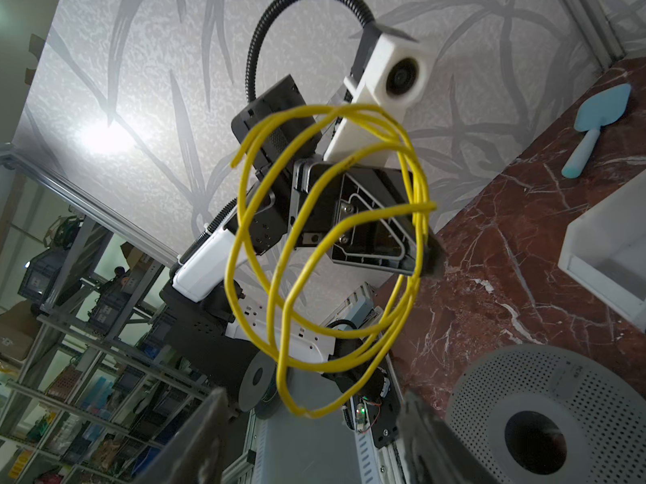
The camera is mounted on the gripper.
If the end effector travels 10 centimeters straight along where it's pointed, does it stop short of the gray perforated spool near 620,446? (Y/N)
N.

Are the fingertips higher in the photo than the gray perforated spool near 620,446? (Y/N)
Y.

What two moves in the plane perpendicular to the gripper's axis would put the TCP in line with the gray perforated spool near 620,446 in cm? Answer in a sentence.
Pointing the fingers straight at the gray perforated spool near 620,446 calls for a shift of 27.3 centimeters right and 16.6 centimeters down.

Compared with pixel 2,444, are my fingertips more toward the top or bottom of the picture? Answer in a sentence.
The fingertips are nearer the top of the picture than pixel 2,444.

